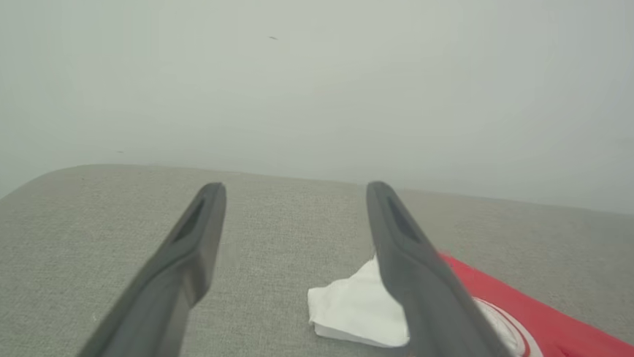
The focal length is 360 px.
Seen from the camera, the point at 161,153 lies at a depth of 638 millimeters.
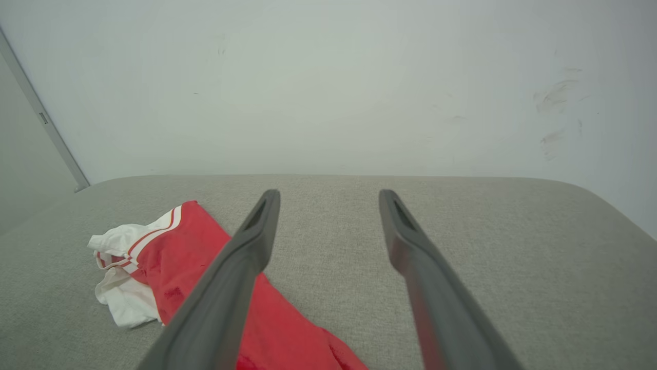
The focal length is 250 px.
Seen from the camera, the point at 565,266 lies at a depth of 267 millimeters.
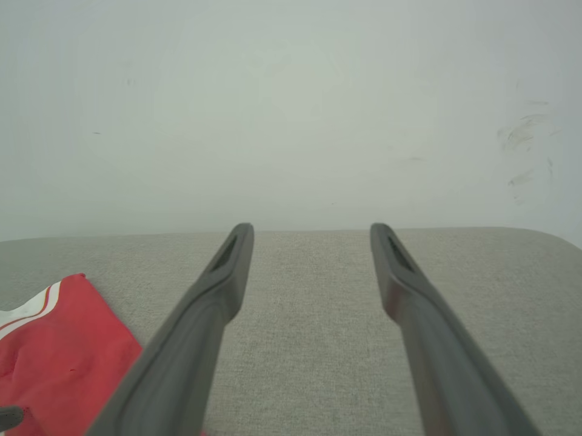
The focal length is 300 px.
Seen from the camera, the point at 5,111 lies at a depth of 626 millimeters.
